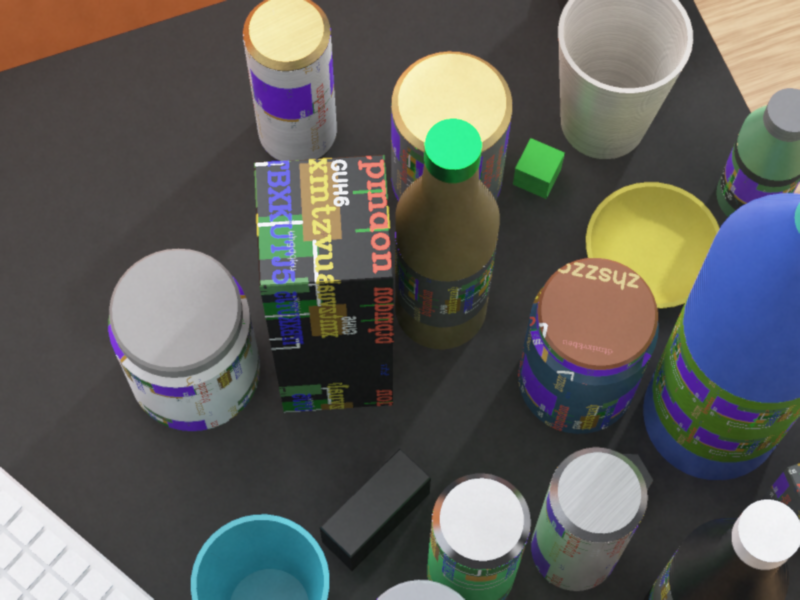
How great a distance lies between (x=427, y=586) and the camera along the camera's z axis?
0.881m

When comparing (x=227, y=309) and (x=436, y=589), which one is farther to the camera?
(x=227, y=309)

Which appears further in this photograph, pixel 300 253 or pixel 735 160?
pixel 735 160

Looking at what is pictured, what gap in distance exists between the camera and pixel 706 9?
75.90 inches

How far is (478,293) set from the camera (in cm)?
99.5

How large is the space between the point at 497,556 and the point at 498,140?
26.5 cm

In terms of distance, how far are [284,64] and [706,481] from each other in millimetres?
368

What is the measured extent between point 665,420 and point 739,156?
0.177 metres

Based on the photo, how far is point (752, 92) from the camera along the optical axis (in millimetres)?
1887

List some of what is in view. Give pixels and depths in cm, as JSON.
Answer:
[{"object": "cup", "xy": [618, 60], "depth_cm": 110.5}]

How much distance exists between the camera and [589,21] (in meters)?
1.063

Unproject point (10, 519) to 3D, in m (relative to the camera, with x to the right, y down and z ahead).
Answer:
(-0.238, 0.134, 1.005)

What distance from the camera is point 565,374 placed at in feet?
3.116

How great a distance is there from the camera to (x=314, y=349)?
943 mm

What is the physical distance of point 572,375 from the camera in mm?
948

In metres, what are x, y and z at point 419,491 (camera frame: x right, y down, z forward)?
(0.012, 0.116, 0.994)

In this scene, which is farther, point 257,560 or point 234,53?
point 234,53

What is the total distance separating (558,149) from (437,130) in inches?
10.62
